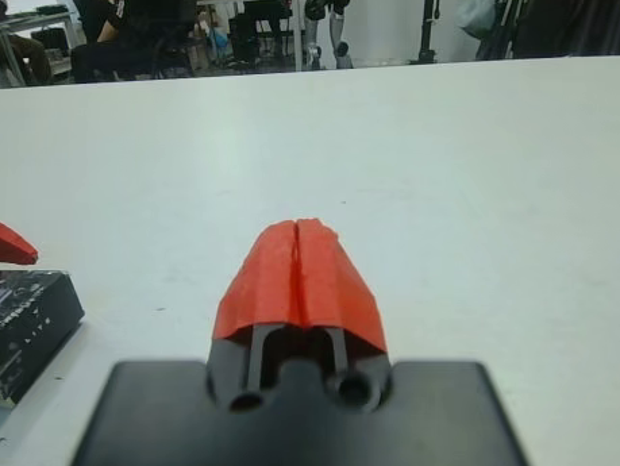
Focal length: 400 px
Tell me how far into the scene pixel [353, 147] sits, measured from the camera.
0.360 m.
Which one's further back, pixel [534, 23] or pixel [588, 258]?
Pixel [534, 23].
camera to pixel [558, 364] distance pls
0.151 m.
Pixel [31, 369] — depth?
0.152 m.
Which has more distance from the camera: pixel [151, 104] or pixel [418, 355]?
Pixel [151, 104].
Please estimate how far pixel [534, 23] lies from pixel [588, 258].
1.625 m.
